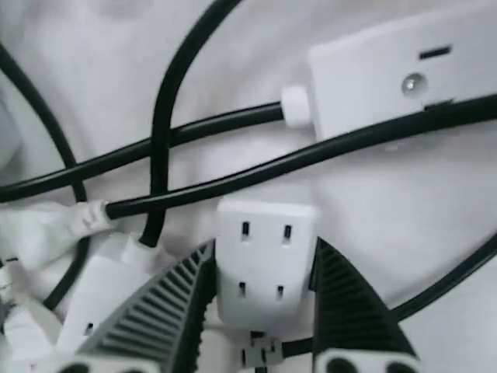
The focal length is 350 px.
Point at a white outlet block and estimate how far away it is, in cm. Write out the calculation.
Position in the image: (264, 268)
Endpoints: (217, 263), (311, 268)
Size in the image = sqrt((311 - 217)^2 + (268 - 263)^2) = 94 px
Actual size: about 2.8 cm
Depth = focal length * actual size / size in the image = 350 * 2.8 / 94 = 10.4 cm
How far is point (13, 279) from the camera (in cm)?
13.0
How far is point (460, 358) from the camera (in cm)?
14.7
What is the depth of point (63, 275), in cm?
13.4
